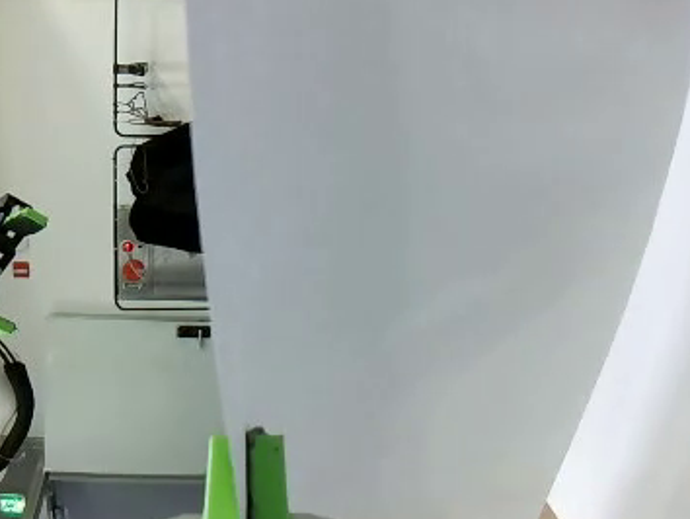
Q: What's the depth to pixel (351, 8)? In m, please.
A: 0.13 m.
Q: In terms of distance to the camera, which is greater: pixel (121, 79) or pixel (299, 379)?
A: Pixel (121, 79).
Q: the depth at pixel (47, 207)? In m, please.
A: 4.07 m.
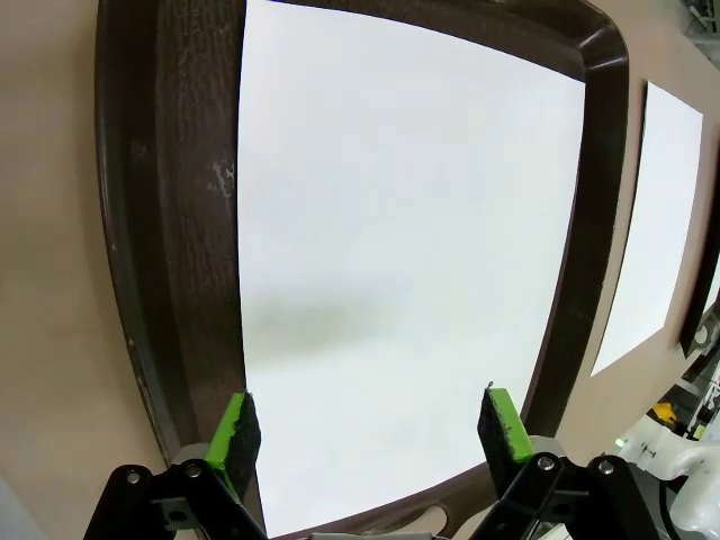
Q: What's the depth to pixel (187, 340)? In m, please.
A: 0.16 m.
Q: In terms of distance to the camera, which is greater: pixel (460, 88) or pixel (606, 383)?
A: Pixel (606, 383).
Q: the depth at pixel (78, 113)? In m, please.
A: 0.11 m.
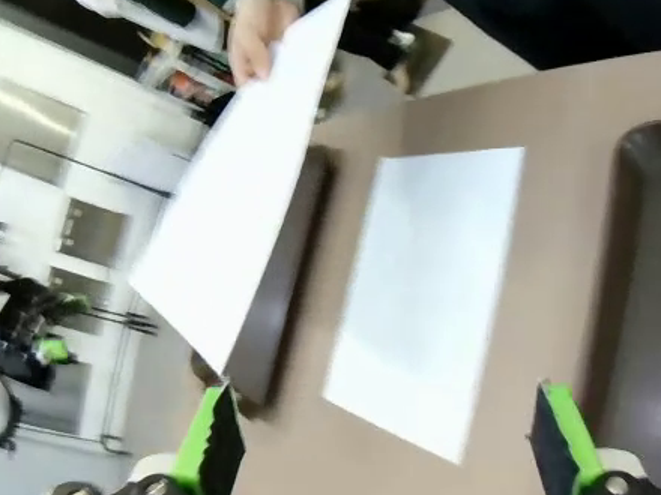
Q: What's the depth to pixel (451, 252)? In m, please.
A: 0.52 m.
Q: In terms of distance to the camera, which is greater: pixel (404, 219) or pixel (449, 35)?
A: Pixel (449, 35).
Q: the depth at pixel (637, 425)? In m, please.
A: 0.32 m.
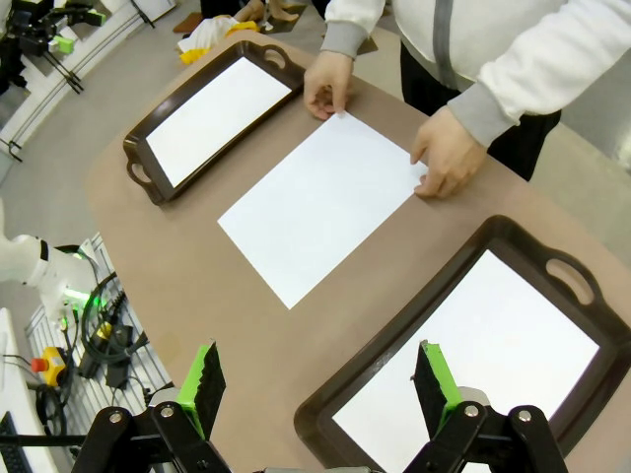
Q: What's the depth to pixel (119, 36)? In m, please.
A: 2.95 m.
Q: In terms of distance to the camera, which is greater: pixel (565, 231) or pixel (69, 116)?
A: Pixel (69, 116).
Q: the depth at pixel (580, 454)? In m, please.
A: 0.31 m.
